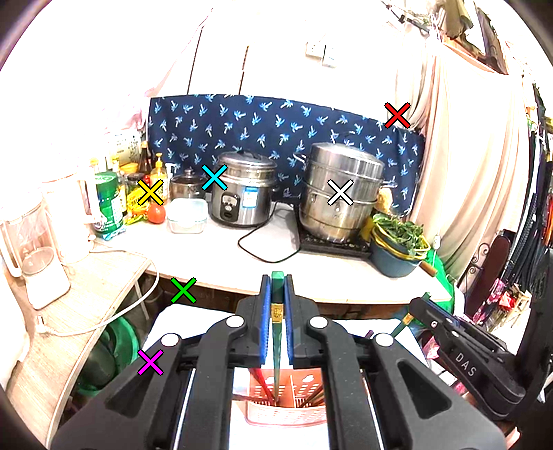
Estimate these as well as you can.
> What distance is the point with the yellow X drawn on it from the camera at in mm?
816mm
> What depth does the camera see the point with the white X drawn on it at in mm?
656mm
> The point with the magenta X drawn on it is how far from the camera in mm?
49mm
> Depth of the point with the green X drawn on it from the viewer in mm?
680mm
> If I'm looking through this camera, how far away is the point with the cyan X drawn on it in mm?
753mm
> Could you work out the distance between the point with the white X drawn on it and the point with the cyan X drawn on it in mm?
453mm
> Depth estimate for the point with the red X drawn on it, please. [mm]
918mm
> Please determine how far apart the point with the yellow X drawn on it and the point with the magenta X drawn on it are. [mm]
945mm
